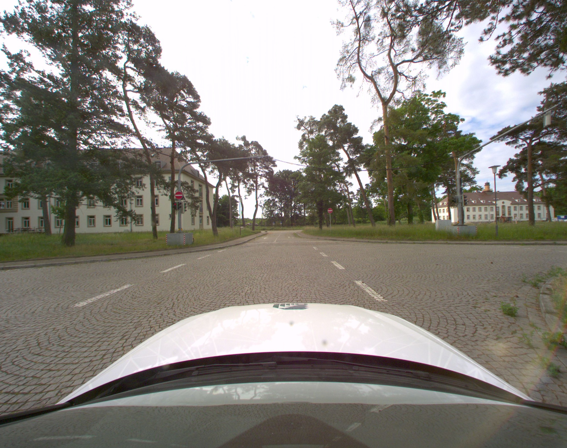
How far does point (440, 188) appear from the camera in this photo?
61.0 meters

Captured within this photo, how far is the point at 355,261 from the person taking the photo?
841 centimetres

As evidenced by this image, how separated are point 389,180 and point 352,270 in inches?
755

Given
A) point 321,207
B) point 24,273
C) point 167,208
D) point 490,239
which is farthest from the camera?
point 167,208

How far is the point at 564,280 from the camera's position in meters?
4.56

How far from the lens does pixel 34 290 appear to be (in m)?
5.42

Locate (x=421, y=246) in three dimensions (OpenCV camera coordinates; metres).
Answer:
(8.15, 1.44, 12.85)

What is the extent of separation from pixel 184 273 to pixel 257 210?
39527 mm

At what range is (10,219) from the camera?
130 ft

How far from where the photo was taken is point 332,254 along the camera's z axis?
10507 millimetres

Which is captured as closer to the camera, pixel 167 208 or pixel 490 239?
pixel 490 239

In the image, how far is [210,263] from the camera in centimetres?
861

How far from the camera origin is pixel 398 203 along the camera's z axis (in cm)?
2788

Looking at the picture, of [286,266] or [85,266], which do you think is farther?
[85,266]

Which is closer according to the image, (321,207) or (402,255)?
(402,255)

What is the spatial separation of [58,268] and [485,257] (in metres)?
17.3

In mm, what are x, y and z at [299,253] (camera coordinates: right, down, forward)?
(620, 1573, 11111)

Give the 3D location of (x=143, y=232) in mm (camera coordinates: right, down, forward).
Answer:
(-23776, 1658, 34990)

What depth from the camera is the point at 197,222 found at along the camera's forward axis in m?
45.9

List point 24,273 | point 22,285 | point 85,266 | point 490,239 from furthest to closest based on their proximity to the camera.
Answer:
1. point 490,239
2. point 85,266
3. point 24,273
4. point 22,285

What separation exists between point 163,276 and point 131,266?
3.36 metres

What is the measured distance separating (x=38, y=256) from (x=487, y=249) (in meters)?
23.6

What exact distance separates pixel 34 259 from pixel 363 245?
739 inches
